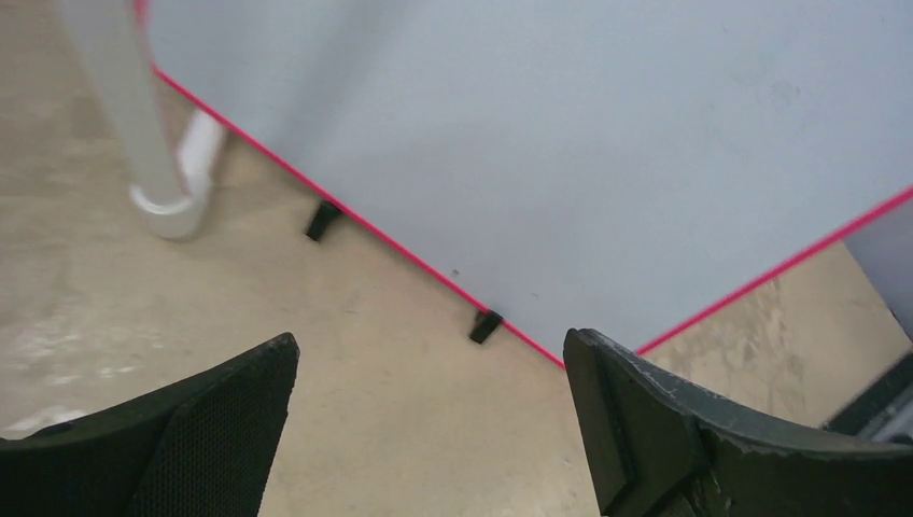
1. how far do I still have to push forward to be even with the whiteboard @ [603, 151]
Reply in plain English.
The forward distance from the fingertips along the gripper's axis to the whiteboard @ [603, 151] is 13.7 centimetres.
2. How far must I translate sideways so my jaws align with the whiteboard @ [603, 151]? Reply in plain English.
The horizontal offset in the image from the tool tip to the whiteboard @ [603, 151] is 8.6 centimetres to the right.
